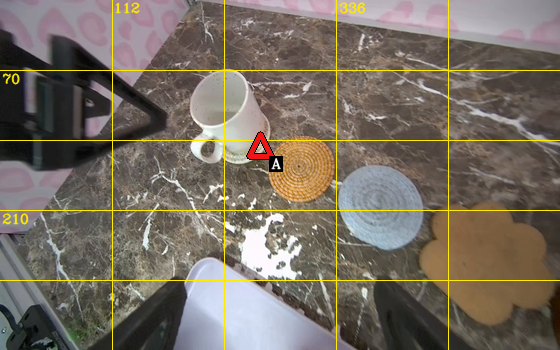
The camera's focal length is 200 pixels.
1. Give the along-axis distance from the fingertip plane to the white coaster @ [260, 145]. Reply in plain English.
Around 26.7 centimeters forward.
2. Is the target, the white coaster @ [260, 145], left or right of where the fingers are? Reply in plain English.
Should be left.
